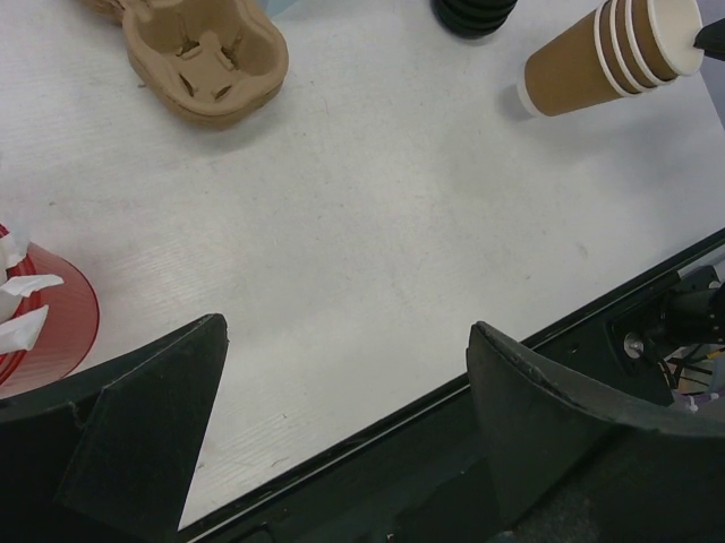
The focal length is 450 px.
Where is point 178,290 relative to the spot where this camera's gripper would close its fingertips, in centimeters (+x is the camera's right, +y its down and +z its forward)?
(-14.2, -0.6, 21.0)

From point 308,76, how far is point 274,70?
8.6 centimetres

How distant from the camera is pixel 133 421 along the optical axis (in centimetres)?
9.1

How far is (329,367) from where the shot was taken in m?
0.393

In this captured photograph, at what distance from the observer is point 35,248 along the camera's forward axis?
0.260 meters

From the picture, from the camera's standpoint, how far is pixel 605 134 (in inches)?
21.38

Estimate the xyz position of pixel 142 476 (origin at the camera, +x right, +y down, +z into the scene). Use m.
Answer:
(-0.047, 0.043, 0.094)

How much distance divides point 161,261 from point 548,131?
17.25 inches

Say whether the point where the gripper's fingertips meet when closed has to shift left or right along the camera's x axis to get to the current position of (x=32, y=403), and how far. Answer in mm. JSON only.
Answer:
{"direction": "left", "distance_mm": 51}

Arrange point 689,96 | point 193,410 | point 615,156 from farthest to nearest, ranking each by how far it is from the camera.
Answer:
1. point 689,96
2. point 615,156
3. point 193,410

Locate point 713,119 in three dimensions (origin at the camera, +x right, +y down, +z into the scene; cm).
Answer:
(49.4, -22.0, 61.6)

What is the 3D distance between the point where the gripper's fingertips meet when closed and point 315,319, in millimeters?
248

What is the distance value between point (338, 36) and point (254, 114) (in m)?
0.124

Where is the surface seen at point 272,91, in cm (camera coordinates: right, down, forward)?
(-6.8, -14.5, 34.5)

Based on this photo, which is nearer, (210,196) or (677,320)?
(210,196)

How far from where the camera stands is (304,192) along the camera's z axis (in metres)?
0.406

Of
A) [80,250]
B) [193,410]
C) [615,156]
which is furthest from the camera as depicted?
[615,156]

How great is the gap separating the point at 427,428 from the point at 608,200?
350mm

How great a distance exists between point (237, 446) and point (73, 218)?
0.723 ft

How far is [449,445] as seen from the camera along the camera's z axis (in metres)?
0.421

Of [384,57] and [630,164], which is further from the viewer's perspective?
[630,164]

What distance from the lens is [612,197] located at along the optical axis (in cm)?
53.3

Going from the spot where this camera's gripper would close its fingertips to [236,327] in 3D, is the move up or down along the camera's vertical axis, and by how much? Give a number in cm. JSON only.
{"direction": "down", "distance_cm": 2.5}

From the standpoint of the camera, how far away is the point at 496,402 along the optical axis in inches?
4.55

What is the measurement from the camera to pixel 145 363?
99 mm

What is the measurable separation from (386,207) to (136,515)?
0.366 metres

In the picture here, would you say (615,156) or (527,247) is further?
(615,156)
